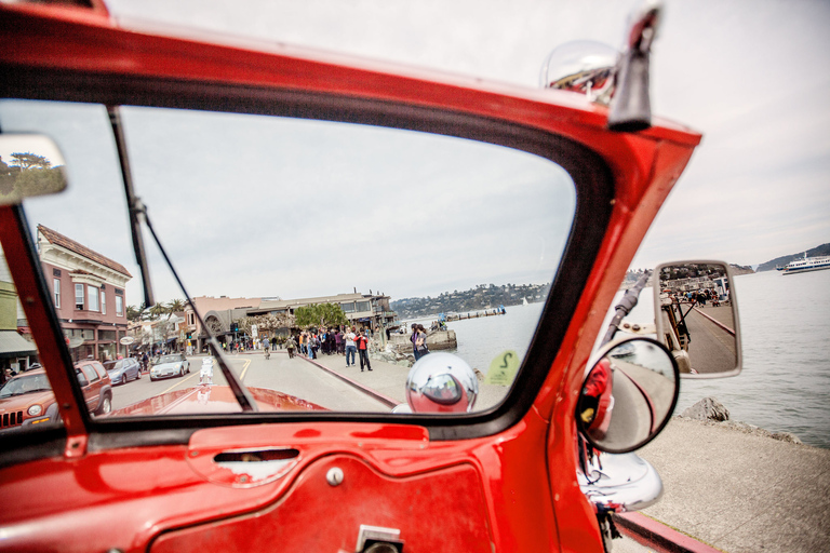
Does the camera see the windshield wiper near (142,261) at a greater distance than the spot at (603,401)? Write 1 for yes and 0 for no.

0

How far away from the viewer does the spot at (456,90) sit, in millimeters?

514 mm

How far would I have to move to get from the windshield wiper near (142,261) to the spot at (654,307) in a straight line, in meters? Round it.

0.76 m

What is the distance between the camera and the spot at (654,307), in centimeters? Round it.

75 cm

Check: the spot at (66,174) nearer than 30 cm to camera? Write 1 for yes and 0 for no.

0

